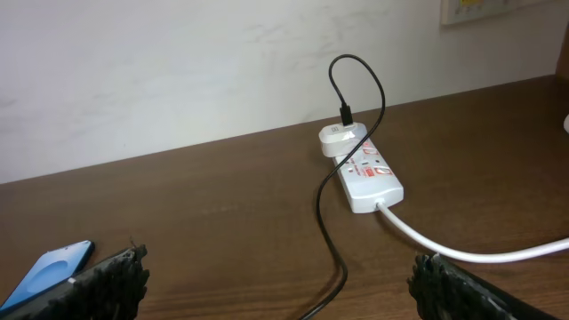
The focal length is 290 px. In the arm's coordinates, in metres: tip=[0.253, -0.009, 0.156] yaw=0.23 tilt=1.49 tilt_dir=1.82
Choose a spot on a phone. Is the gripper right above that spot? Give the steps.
Phone: pixel (58, 265)
Going straight down, the gripper lands: below the image
Gap right in the image ≈ -0.330 m
Gap up in the image ≈ 0.185 m
Image right, in the arm's axes = (cos(yaw), sin(yaw)) = (cos(0.23), sin(0.23)) = (0.974, 0.228)
Image up, in the arm's axes = (-sin(yaw), cos(yaw)) = (-0.228, 0.974)
Move = gap right * image right + gap up * image up = -0.330 * (0.974, 0.228) + 0.185 * (-0.228, 0.974) = (-0.364, 0.105) m
Target = tip + move = (0.253, -0.009) + (-0.364, 0.105) = (-0.111, 0.096) m
Length of the move = sqrt((-0.364)^2 + 0.105^2) = 0.379 m
Lined up (within 0.02 m)? 0.379 >= 0.02, so no
